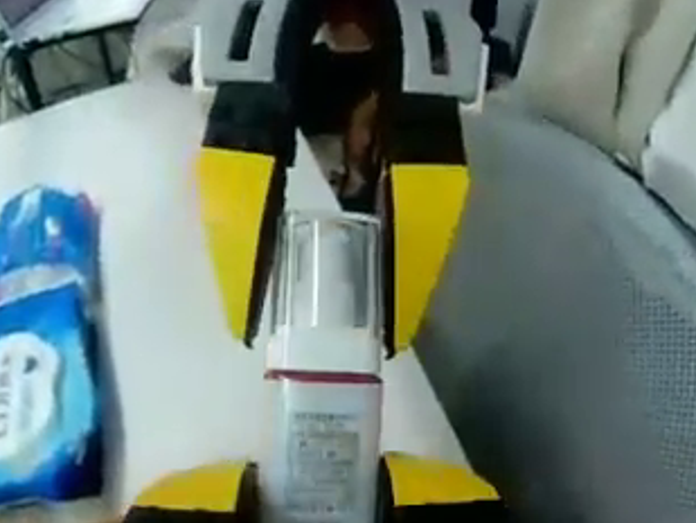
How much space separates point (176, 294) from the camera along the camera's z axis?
0.373m

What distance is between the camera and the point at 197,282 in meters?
0.381

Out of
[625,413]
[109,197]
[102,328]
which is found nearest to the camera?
[625,413]

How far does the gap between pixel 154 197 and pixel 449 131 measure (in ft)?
1.351

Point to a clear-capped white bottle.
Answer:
(318, 456)

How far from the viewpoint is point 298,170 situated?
18.94 inches

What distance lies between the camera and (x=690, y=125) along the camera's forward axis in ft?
0.573

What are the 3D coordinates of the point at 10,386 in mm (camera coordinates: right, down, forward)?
(-236, 91, 265)

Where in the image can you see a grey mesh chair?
(638, 388)

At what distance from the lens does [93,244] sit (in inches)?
15.76

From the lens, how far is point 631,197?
22.7cm

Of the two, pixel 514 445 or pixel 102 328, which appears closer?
pixel 514 445

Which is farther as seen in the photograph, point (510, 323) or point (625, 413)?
point (510, 323)

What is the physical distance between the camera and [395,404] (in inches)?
12.04

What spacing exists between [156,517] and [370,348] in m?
0.060

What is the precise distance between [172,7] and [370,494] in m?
1.867

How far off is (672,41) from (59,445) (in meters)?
0.410

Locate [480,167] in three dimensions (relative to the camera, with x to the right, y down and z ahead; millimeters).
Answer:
(88, -61, 301)

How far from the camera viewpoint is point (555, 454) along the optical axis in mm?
264

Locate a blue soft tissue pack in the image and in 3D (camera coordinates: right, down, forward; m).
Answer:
(30, 355), at (-0.230, 0.071, 0.287)
